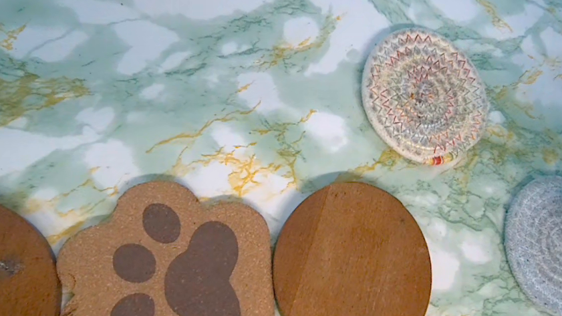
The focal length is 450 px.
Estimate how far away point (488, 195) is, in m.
0.35
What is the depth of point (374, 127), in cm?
33.2
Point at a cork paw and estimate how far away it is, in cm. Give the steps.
Pixel: (168, 275)
Endpoints: (68, 289), (272, 298)
Size in pixels = sqrt((272 - 68)**2 + (298 - 289)**2) = 204 px
Actual size ~ 11.7 cm
Distance from the camera = focal length * actual size / size in pixels = 450 * 11.7 / 204 = 25.8 cm
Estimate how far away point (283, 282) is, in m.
0.28
